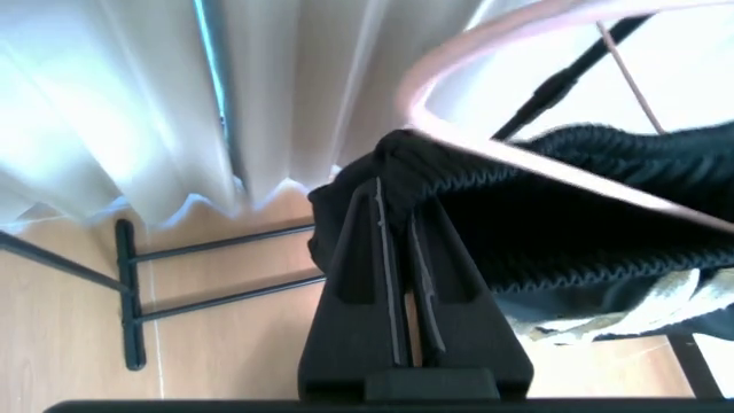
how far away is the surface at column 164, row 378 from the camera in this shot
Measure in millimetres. 968
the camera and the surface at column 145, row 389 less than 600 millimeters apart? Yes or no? no
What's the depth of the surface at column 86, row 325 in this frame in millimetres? 976
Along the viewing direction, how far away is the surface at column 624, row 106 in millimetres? 1160
